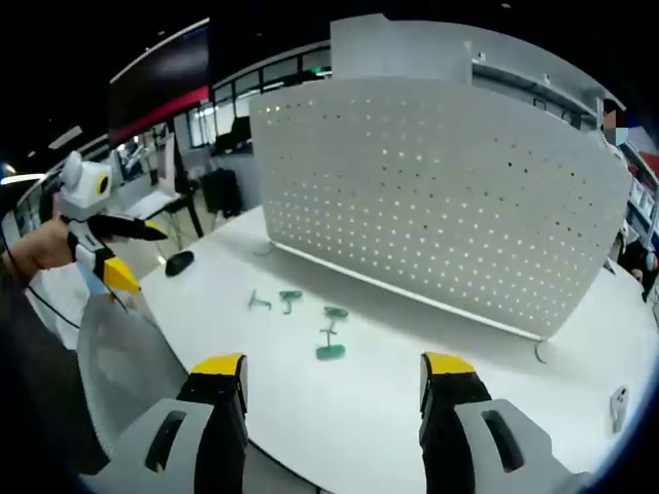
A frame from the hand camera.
- Tell me how much more distant the point at column 269, row 175 is than the point at column 345, row 199.
- 6.6 centimetres
- From where this photo was taken, how far away is the point at column 349, row 230?
- 40.1 centimetres
- Estimate the true distance between the point at column 439, row 322 and the point at column 170, row 392.
- 48.3 centimetres
